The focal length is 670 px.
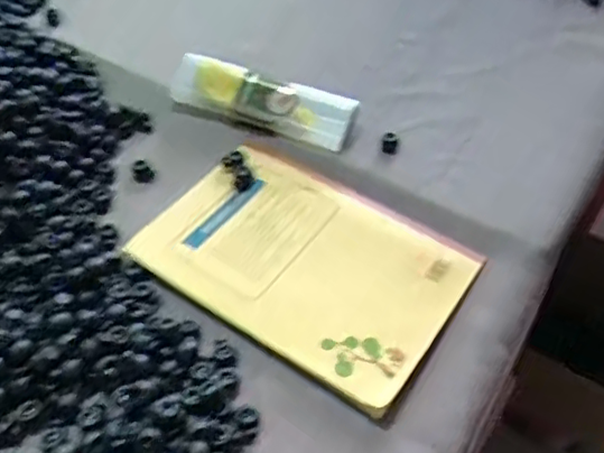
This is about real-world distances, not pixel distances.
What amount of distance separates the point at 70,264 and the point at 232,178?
5.21 inches

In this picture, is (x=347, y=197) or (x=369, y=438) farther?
(x=347, y=197)

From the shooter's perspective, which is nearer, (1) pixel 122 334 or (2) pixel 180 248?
(1) pixel 122 334

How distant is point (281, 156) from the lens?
528mm

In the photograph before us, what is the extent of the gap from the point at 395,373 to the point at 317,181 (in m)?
0.168

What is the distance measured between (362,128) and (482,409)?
0.776 ft

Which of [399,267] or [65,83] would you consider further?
[65,83]

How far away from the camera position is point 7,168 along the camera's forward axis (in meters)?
0.484

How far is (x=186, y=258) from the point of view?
0.457 metres

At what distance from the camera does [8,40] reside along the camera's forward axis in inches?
22.53

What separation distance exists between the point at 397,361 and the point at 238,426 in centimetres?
10.3

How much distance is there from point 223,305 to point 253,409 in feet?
0.255

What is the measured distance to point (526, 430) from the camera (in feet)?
2.954

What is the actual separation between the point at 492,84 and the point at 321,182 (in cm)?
26.4

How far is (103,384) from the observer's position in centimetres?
39.9

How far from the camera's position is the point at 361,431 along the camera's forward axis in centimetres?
39.5

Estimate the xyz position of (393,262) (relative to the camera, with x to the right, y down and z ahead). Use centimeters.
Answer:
(6.3, 2.5, 46.3)

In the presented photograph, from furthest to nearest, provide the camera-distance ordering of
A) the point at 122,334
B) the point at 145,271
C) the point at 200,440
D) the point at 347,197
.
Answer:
the point at 347,197, the point at 145,271, the point at 122,334, the point at 200,440

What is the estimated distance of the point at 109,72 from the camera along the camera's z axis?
1.934ft

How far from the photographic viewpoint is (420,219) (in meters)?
0.492

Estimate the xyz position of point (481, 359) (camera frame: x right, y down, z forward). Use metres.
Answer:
(0.111, 0.082, 0.416)

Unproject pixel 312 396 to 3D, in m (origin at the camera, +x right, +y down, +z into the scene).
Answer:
(0.006, 0.102, 0.406)

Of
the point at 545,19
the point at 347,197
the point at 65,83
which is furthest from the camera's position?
the point at 545,19
